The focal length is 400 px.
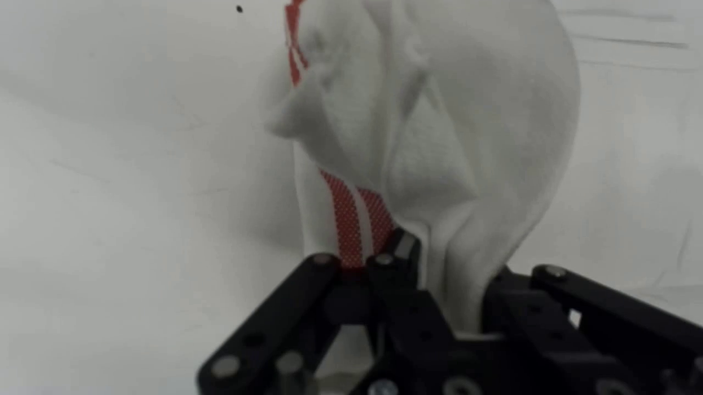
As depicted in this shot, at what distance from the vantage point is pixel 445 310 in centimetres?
9.8

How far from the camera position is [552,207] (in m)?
0.22

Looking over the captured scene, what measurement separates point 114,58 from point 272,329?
14.0cm

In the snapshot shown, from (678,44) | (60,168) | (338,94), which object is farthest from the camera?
(678,44)

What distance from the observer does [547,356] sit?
0.08 m

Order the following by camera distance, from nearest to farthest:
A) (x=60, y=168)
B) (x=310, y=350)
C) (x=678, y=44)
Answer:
1. (x=310, y=350)
2. (x=60, y=168)
3. (x=678, y=44)

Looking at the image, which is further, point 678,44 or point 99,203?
point 678,44

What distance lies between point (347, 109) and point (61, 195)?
0.403ft

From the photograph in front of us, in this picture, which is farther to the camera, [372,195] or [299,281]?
[372,195]

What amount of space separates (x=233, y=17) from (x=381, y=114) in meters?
0.09

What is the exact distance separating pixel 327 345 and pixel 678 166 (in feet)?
0.80

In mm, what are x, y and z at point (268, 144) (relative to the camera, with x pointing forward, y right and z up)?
(182, -38, 25)

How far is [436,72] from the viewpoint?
5.89 inches

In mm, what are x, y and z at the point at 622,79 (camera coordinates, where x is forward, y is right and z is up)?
(224, 150, 67)

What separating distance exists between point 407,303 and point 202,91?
0.13 m

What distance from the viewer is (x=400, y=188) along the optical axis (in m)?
0.15

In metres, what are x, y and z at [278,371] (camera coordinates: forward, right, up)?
(0.087, -0.016, -0.037)

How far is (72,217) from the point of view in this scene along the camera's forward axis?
6.51 inches

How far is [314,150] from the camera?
0.474 ft

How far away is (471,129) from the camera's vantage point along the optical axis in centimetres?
15.3

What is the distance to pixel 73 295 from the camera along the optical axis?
16.6 centimetres

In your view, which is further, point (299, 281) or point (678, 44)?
point (678, 44)

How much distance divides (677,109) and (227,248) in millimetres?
261
